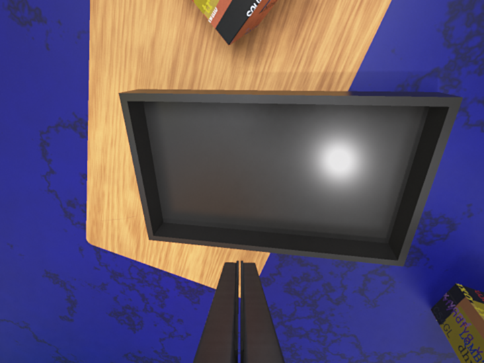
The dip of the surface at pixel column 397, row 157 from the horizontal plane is 0 deg.
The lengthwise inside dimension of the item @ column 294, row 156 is 21.7 cm.
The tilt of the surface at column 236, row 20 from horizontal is 35 deg.
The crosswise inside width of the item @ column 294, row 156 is 12.4 cm.
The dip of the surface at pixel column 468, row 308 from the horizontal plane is 90 deg.
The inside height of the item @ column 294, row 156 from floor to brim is 2.2 cm.
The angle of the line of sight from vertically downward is 27 deg.
